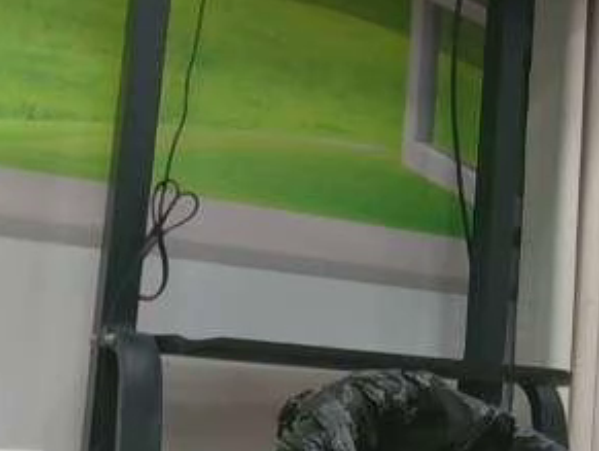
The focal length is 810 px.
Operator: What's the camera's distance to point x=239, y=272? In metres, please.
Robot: 1.090 m
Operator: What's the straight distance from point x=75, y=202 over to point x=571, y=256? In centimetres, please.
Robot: 67.8 cm
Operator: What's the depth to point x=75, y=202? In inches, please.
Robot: 39.6 in
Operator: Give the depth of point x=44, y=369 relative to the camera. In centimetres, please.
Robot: 96.5 cm
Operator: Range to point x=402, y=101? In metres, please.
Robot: 1.229 m
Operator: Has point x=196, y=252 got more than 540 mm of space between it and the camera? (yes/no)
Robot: Yes
